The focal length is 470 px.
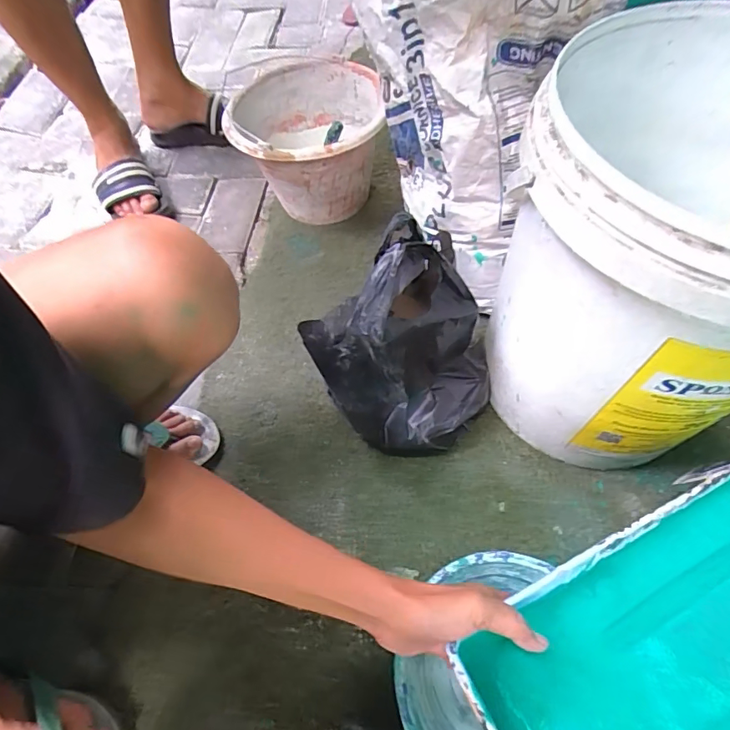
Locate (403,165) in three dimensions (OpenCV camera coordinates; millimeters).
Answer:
(54, -276, 647)

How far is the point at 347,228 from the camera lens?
83.2 centimetres

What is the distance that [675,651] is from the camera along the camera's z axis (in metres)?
0.375

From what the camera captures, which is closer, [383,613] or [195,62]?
[383,613]

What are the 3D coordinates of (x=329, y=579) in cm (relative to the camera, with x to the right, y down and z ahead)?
(-2.6, 15.4, 33.6)

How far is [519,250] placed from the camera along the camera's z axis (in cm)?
44.3

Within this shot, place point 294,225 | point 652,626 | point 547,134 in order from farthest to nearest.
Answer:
point 294,225 → point 652,626 → point 547,134

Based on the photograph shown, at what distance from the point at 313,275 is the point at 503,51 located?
0.417 meters

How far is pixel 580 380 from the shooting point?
429 mm

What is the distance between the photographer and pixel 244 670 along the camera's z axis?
0.475 m

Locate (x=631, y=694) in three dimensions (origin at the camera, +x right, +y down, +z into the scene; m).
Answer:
(0.209, 0.259, 0.367)

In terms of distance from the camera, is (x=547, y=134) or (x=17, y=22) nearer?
(x=547, y=134)

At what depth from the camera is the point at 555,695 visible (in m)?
0.368

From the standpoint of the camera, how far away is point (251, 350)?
27.02 inches

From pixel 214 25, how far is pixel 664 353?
4.857ft

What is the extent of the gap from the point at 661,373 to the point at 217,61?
1.251 meters

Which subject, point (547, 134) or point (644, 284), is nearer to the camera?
point (644, 284)

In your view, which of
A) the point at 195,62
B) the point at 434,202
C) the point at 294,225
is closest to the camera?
the point at 434,202

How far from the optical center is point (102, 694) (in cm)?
47.8

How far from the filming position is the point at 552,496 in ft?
1.825

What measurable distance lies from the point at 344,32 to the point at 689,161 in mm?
1083

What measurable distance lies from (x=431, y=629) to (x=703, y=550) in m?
0.267

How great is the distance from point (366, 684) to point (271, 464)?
25.7cm
